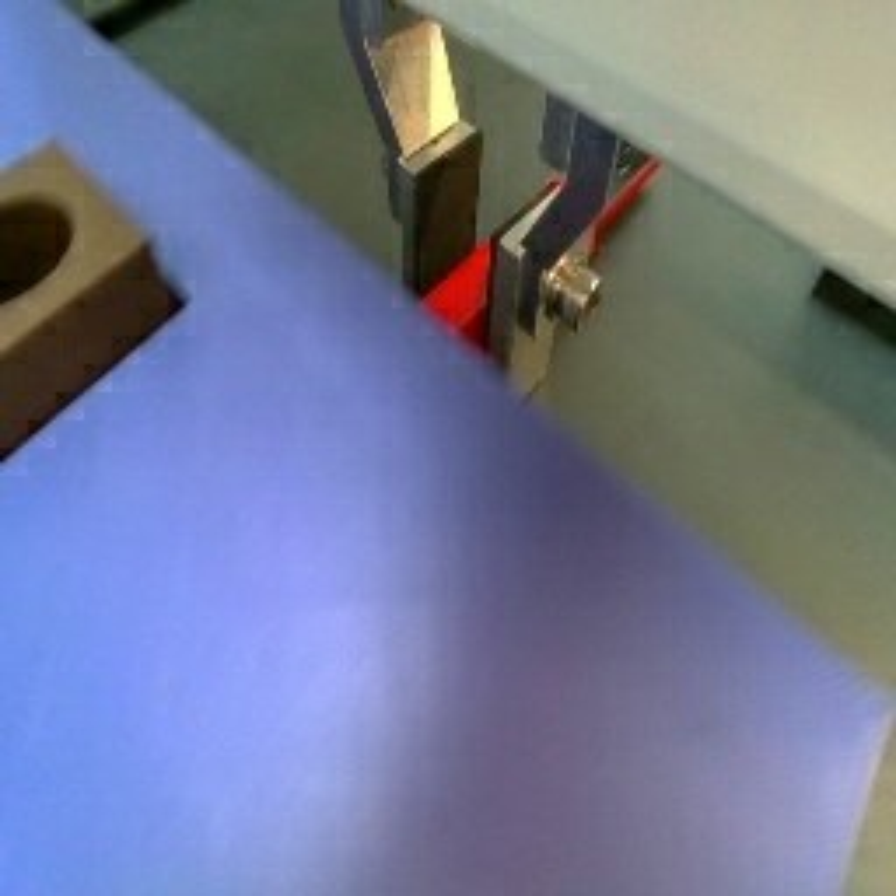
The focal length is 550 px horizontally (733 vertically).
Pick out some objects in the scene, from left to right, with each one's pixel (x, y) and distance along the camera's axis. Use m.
1. brown block with hole: [82, 285], 0.074 m
2. blue board: [299, 600], 0.064 m

